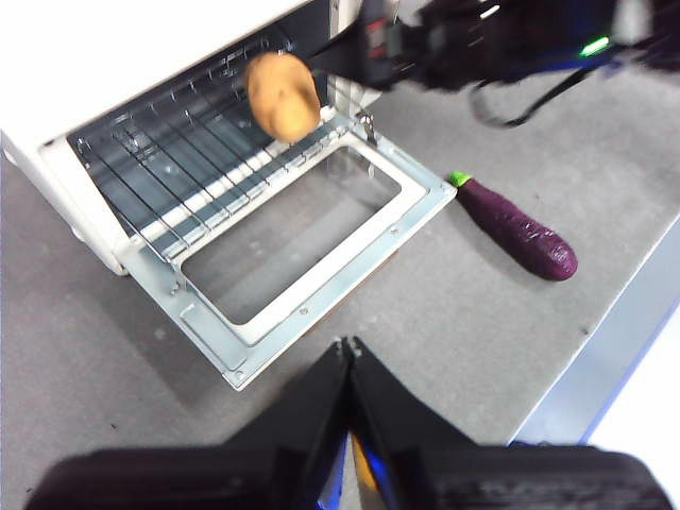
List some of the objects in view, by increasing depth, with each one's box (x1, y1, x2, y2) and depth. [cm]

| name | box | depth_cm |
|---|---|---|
| yellow object | [245, 52, 321, 142] | 41.8 |
| purple eggplant | [449, 172, 578, 280] | 48.6 |
| white toaster oven | [3, 0, 455, 390] | 52.4 |

